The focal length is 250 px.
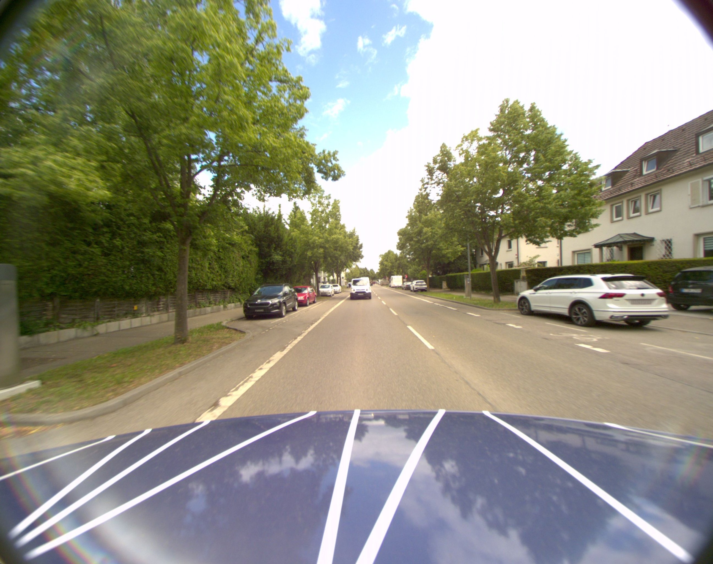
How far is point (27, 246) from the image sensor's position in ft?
19.2

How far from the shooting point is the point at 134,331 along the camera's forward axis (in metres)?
8.88

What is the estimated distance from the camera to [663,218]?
1462 cm

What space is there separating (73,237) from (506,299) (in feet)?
70.9

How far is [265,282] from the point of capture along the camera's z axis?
19465mm

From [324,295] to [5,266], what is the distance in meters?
24.0

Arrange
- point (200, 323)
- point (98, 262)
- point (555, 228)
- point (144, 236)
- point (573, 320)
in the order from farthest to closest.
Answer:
point (555, 228) → point (200, 323) → point (144, 236) → point (573, 320) → point (98, 262)

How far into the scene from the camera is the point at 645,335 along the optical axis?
7.13 m

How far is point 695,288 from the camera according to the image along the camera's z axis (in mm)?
8448

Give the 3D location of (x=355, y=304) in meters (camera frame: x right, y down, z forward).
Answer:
(-0.17, 1.47, 18.38)

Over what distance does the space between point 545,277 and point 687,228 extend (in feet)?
25.0

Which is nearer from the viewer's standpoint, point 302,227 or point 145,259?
point 145,259

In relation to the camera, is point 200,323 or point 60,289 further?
point 200,323

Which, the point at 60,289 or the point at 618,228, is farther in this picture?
the point at 618,228

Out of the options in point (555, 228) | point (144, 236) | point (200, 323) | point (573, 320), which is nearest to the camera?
point (573, 320)

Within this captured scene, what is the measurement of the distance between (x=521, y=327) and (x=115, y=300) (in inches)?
544

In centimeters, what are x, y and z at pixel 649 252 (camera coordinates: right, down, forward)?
(1803, -199, 1550)

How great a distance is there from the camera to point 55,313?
22.2 ft

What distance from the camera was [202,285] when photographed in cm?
1214

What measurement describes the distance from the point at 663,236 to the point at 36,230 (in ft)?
88.9

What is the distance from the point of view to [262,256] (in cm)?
1792

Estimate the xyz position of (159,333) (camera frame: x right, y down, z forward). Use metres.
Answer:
(-6.87, 1.68, 8.68)

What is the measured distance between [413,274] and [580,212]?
5325 centimetres
